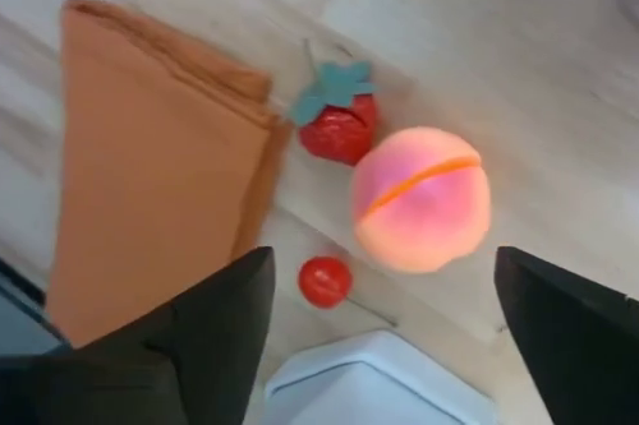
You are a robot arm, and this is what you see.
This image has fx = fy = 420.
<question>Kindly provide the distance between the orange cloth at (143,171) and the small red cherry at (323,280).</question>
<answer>around 11 cm</answer>
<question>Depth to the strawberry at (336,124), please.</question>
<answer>around 15 cm</answer>
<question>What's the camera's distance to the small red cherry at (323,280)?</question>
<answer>around 19 cm</answer>
